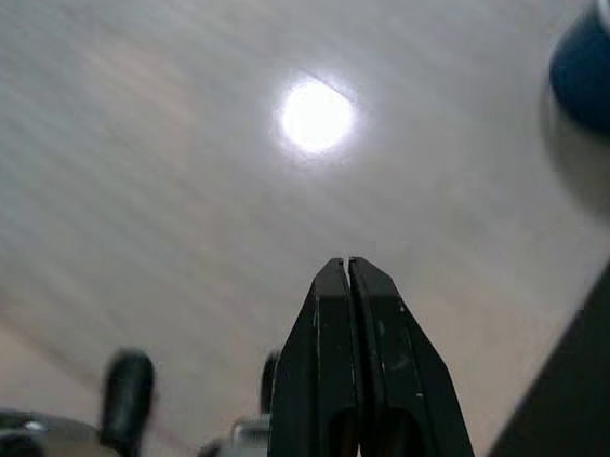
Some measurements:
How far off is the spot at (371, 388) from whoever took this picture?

about 7.2 centimetres

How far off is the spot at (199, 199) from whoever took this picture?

about 69.5 centimetres

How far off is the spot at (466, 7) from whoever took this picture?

about 82.1 centimetres

